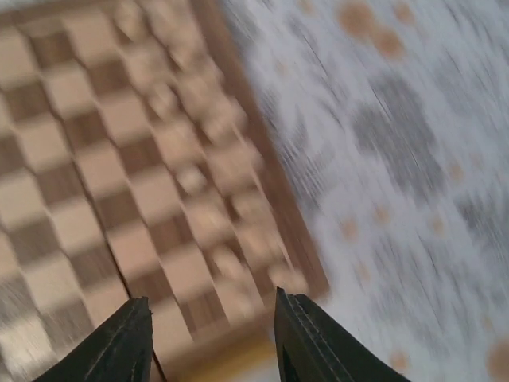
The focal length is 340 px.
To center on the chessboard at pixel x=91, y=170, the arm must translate left.
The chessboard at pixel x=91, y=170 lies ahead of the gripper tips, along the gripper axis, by 0.151m.
